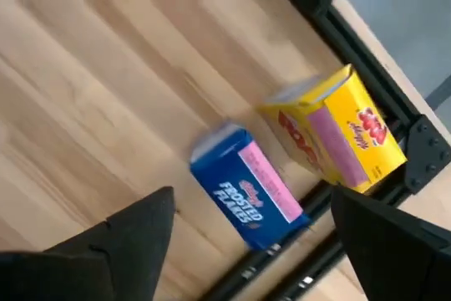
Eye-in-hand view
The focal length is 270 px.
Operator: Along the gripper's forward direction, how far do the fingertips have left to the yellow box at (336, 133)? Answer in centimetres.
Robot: 5.3cm
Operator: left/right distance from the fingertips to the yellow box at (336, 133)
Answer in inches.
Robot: 2.0in to the right
